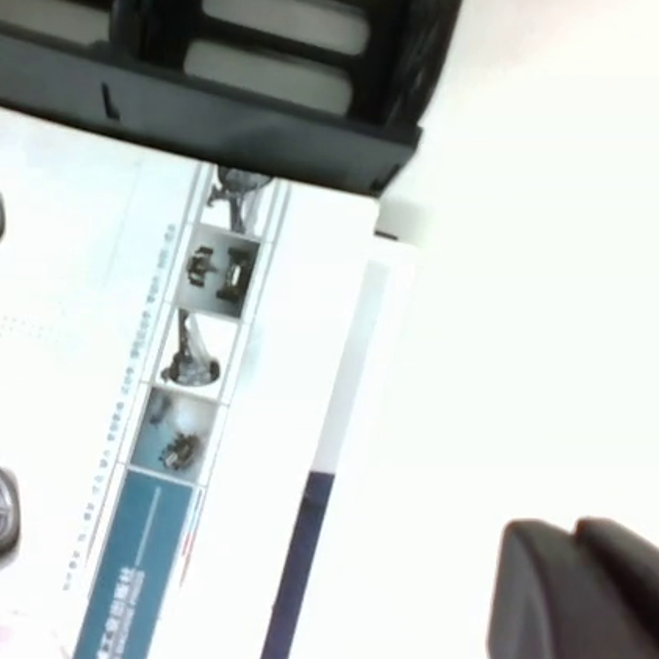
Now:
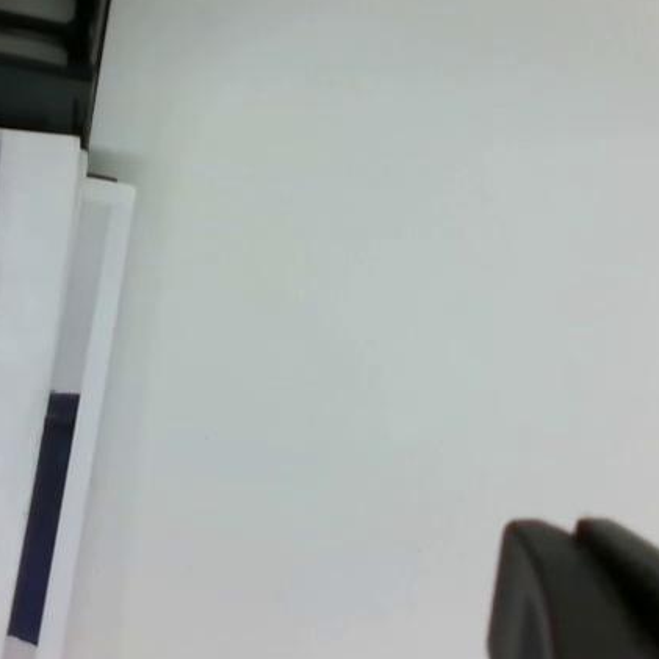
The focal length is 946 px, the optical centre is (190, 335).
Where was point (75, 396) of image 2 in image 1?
[330, 477]
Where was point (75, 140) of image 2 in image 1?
[372, 202]
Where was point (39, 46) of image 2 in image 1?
[323, 79]
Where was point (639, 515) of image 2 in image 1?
out of view
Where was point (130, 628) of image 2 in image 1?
out of view
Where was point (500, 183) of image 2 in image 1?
out of view
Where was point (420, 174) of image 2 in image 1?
out of view
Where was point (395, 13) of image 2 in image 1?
out of view
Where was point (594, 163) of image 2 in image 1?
out of view
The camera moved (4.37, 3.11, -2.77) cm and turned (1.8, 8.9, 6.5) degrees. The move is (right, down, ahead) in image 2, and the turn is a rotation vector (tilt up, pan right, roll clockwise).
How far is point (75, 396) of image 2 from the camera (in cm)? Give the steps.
Match in image 1: (330, 477)
Lens distortion: small
Corrected for the turn = (330, 477) rotated by (-1.8, -8.9, -6.5) degrees = (199, 497)
Disparity in x = 199 - 75 = 124 px
Pixels from centre = 199 - 190 = 9 px
Depth = (focal length * move right - pixels from centre * move ahead) / disparity = (946 * 4.37 - 9 * (-2.77)) / 124 = (4134.02 - (-24.93)) / 124 = 4158.95 / 124 = 33.5 cm
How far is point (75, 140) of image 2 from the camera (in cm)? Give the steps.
Match in image 1: (372, 202)
Lens distortion: small
Corrected for the turn = (372, 202) rotated by (-1.8, -8.9, -6.5) degrees = (209, 223)
Disparity in x = 209 - 75 = 134 px
Pixels from centre = 209 - 190 = 19 px
Depth = (focal length * move right - pixels from centre * move ahead) / disparity = (946 * 4.37 - 19 * (-2.77)) / 134 = (4134.02 - (-52.63)) / 134 = 4186.65 / 134 = 31.2 cm
